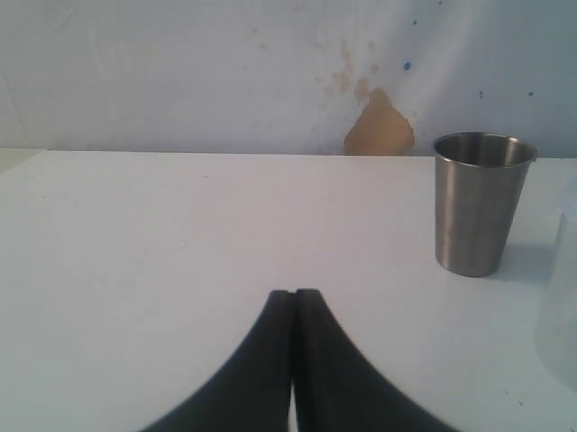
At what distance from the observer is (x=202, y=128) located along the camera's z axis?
0.747 metres

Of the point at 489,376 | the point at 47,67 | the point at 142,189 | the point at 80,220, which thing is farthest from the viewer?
the point at 47,67

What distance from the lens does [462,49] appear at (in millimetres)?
637

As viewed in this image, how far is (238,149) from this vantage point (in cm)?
75.7

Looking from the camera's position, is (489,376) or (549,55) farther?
(549,55)

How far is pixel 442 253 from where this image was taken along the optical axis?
0.449 metres

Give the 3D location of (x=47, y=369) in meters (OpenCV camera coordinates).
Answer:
(-0.186, 0.135, 0.348)

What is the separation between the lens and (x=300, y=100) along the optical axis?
0.702m

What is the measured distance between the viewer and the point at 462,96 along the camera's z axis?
0.668m

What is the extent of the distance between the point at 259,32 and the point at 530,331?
52.0 centimetres

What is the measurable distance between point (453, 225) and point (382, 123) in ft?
1.043

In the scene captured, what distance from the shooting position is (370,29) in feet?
2.099

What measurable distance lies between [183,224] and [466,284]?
323 mm

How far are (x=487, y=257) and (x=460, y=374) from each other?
13.5cm

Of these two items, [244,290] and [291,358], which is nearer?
[291,358]

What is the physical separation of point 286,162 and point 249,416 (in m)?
0.657

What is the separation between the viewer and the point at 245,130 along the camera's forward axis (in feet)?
2.423

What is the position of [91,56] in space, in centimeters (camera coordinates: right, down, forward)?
(-31.1, -22.3, 71.2)

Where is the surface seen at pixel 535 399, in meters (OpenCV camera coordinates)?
(0.172, 0.141, 0.310)

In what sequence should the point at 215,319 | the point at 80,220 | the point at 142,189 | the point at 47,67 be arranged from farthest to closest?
the point at 47,67 → the point at 142,189 → the point at 80,220 → the point at 215,319

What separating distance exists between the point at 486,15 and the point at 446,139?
0.271 m

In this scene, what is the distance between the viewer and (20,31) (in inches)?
27.88

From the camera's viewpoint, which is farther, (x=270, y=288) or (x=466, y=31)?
(x=466, y=31)
